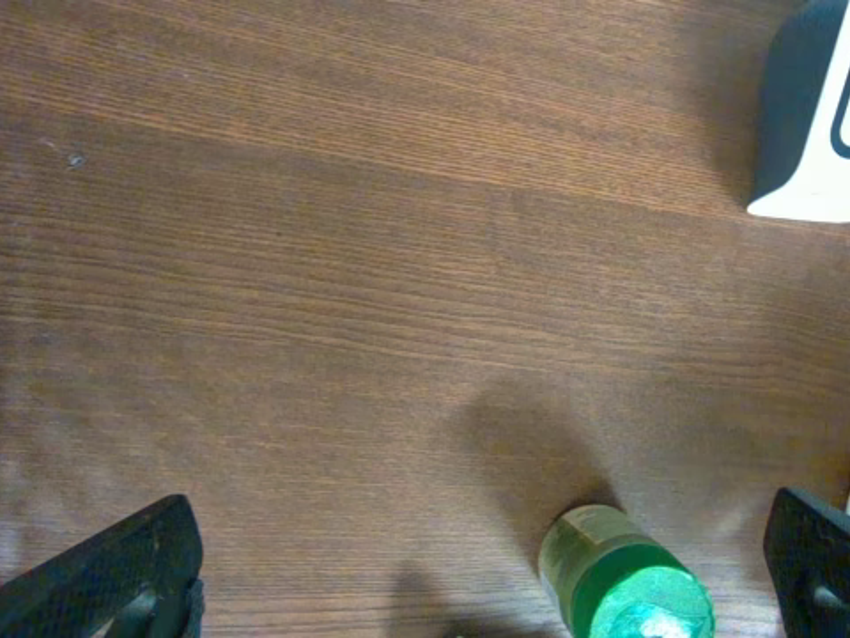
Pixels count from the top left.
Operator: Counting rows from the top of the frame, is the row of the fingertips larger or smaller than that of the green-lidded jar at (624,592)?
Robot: Smaller
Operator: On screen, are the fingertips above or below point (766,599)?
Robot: Above
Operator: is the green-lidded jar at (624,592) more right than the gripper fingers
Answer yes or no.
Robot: Yes
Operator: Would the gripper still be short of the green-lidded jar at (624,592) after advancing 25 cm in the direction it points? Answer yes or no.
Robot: No
